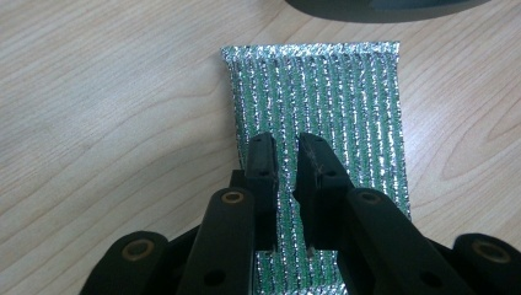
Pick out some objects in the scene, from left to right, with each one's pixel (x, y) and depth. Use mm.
1. green silver scrubbing sponge: [345, 95], 138 mm
2. black plastic object: [380, 250], 65 mm

